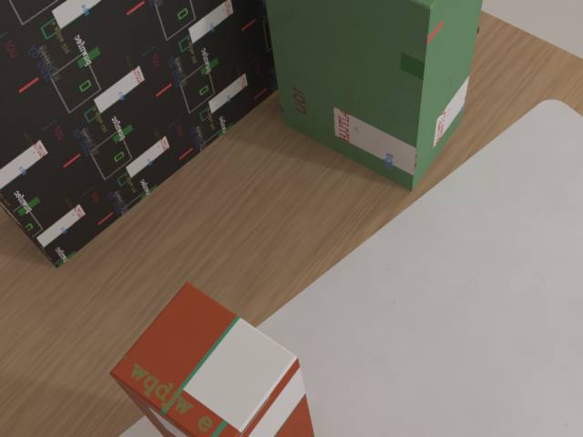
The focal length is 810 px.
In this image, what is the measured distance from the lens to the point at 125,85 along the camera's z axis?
1.413ft

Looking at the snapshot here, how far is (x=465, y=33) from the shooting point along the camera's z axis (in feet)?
1.404

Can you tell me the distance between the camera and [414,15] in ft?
1.213

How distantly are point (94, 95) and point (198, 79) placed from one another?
75 mm

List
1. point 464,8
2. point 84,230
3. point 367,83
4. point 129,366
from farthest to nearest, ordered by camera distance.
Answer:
1. point 84,230
2. point 367,83
3. point 464,8
4. point 129,366

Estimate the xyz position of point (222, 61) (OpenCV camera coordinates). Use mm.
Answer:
(-41, -93, 480)

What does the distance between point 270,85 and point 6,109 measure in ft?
0.649

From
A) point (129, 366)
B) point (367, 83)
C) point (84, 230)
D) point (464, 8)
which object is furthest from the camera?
point (84, 230)

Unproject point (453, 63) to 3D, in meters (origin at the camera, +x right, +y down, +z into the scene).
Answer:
(0.087, -0.084, 0.435)

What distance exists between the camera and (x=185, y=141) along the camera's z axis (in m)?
0.504

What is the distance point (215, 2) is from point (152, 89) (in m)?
0.059

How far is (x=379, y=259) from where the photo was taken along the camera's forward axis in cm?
47.8

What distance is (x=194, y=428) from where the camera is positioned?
0.241m

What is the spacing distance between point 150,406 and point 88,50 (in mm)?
210

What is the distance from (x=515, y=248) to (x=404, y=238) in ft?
0.213

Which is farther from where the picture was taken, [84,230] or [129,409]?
[84,230]

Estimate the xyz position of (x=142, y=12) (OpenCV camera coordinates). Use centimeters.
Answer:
(-7.5, -10.3, 40.5)

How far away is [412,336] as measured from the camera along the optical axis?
453mm

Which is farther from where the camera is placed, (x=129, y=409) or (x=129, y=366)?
(x=129, y=409)

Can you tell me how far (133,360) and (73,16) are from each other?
0.191m

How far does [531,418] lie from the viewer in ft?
1.399

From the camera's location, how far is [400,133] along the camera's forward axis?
45.4cm

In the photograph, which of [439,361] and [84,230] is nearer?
[439,361]
